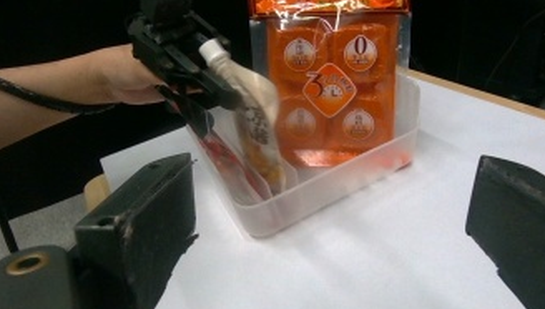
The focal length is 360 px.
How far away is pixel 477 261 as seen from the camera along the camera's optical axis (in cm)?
28.8

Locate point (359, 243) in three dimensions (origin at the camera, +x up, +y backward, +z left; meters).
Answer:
(-0.083, -0.332, -0.082)

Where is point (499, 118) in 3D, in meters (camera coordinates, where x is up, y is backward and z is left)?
(0.047, -0.450, -0.295)

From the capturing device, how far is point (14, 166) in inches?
53.44

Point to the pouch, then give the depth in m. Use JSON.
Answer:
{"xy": [251, 117], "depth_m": 0.319}

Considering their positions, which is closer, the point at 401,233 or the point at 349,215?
the point at 401,233

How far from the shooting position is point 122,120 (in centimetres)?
140.6

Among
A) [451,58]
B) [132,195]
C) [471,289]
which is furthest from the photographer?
[451,58]

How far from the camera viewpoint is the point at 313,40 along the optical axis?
40.0cm

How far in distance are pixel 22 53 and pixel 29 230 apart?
74.0 cm

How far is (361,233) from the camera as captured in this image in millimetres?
341

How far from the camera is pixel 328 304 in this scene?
0.938 ft

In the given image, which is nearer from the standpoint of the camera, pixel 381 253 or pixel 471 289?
pixel 471 289

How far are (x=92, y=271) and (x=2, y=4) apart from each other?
1238mm

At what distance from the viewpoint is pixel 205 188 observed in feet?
1.49

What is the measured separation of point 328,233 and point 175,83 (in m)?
0.20

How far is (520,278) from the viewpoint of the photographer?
73mm

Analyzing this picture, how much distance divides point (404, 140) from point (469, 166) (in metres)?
0.08
